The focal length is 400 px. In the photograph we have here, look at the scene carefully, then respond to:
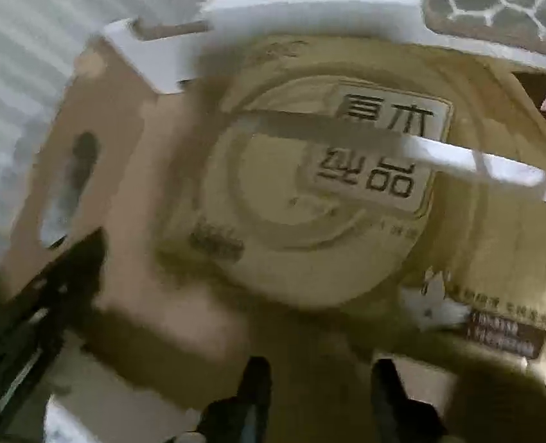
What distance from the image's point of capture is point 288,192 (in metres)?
0.113

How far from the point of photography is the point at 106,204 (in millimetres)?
224

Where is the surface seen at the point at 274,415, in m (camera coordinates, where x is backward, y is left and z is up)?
(-0.148, 0.001, -0.078)

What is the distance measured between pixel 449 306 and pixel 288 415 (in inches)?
3.57

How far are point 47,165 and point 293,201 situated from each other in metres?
0.149

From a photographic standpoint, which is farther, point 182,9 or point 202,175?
point 182,9

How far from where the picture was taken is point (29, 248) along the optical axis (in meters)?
0.185

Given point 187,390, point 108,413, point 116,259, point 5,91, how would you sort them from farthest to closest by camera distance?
1. point 5,91
2. point 116,259
3. point 187,390
4. point 108,413

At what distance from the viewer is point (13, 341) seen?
0.135 meters

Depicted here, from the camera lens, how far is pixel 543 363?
7.2cm

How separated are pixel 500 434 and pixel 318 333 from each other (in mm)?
82

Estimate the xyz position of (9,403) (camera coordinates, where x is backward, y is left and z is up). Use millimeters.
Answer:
(-120, 108, -67)

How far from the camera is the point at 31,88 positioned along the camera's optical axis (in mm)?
325

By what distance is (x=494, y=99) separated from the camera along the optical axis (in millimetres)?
99

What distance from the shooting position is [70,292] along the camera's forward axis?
192 mm

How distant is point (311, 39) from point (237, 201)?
0.214 feet

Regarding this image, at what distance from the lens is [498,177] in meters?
0.090

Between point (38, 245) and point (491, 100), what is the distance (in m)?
0.216

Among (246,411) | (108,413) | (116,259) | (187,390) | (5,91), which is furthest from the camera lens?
(5,91)

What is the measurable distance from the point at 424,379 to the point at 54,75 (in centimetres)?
39.0

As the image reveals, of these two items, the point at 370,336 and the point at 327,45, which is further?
the point at 327,45

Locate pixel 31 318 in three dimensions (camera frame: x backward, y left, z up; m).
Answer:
(-0.149, 0.109, -0.039)
